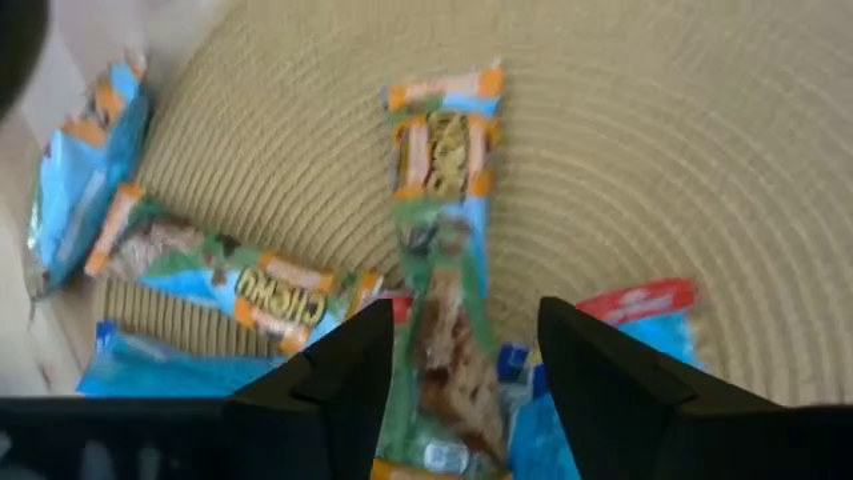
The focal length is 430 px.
Would the hand remain short of the oatmeal raisin wrapper near 288,300 following a 25 mm forward move along its axis? Reply YES or NO. -> YES.
what's the side-to-side gap from the fingers to the oatmeal raisin wrapper near 288,300 -> Left 60 mm.
